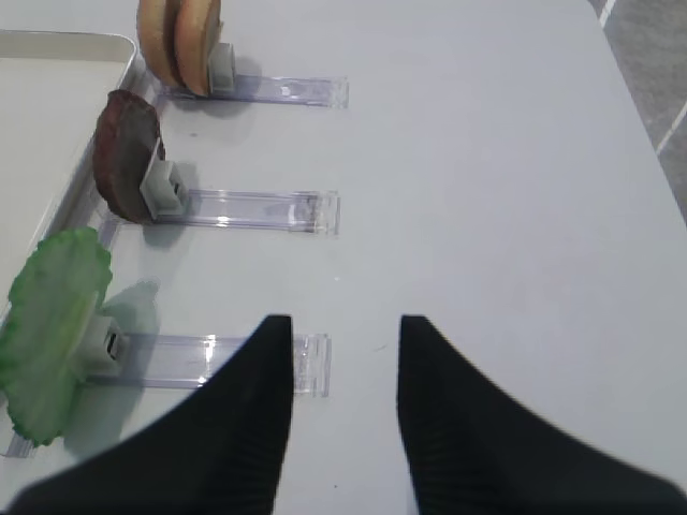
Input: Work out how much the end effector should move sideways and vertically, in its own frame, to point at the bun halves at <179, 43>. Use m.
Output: 0.131 m left; 0.059 m up
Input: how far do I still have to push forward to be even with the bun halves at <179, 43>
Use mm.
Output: 348 mm
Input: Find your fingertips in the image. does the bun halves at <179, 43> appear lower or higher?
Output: higher
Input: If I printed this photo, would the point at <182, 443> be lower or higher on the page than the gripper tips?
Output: lower
